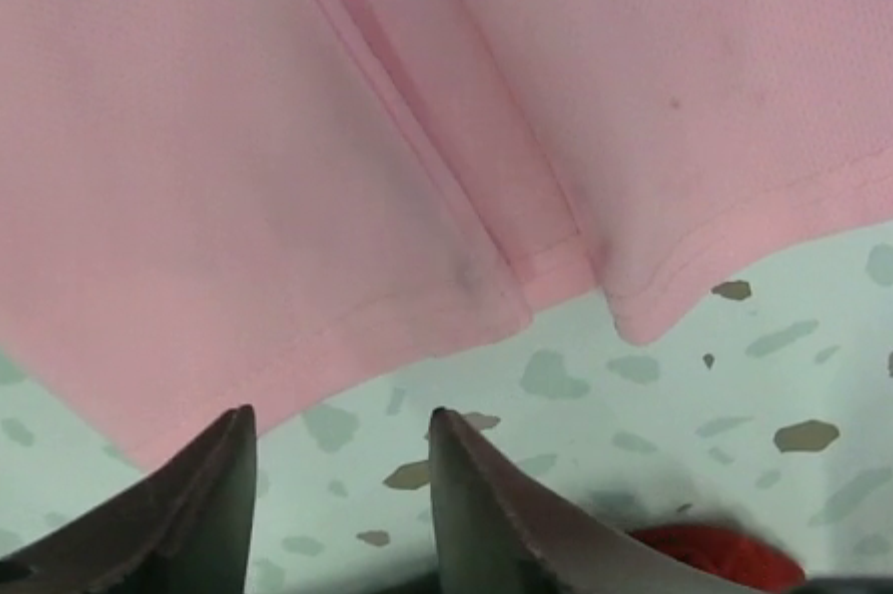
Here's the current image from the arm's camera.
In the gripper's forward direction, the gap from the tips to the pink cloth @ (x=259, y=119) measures 52 millimeters.
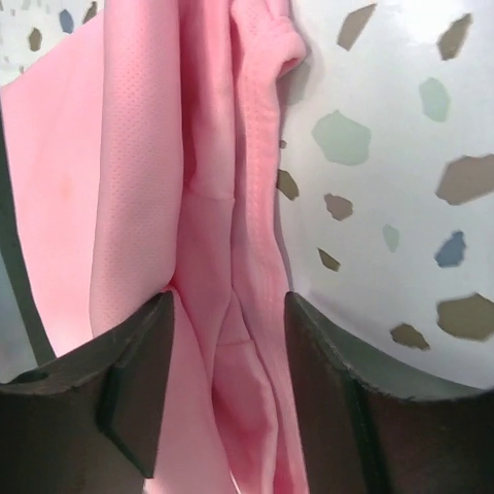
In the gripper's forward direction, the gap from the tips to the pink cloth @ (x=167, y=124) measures 28 millimeters.
